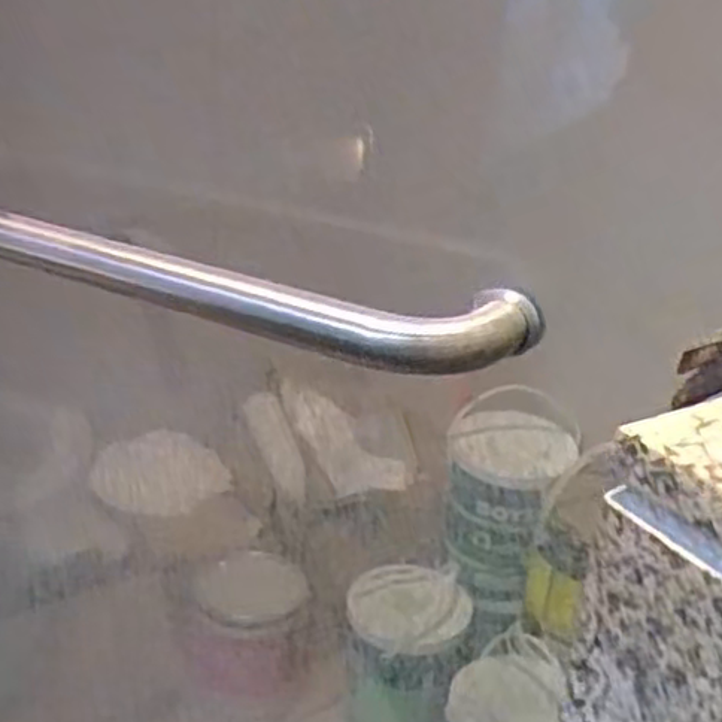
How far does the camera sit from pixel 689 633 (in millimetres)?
303

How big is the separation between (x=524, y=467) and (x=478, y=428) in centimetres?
9.3

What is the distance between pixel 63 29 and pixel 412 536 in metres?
1.07

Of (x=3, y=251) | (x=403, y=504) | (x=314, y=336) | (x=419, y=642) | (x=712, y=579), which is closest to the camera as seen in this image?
(x=712, y=579)

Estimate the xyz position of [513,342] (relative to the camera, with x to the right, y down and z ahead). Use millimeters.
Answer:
(67, -8, 418)

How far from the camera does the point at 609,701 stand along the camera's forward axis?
340mm

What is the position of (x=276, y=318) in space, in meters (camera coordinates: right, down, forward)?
(-0.037, -0.019, 0.417)

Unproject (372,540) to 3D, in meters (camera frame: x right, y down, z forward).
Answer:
(0.017, 0.282, 1.481)

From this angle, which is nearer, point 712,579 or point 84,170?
point 712,579

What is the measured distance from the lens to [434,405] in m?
1.65

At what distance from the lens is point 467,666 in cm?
122.4

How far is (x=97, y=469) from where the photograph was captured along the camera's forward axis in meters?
1.64

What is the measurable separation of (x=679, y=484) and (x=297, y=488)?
1.26 meters

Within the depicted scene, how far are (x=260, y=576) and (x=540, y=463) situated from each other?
43.9 cm

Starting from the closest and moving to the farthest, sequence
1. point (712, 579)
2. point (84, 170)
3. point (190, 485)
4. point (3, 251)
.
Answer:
point (712, 579), point (3, 251), point (84, 170), point (190, 485)

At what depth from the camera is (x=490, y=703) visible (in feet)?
3.80

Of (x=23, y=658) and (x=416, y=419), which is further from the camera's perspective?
(x=416, y=419)

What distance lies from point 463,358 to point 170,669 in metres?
1.08

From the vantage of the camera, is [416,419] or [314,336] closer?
[314,336]

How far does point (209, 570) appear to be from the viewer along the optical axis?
1.35m

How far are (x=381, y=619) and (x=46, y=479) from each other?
0.53m

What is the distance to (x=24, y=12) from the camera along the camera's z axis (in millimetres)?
534

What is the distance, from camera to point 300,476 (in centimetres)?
153.7
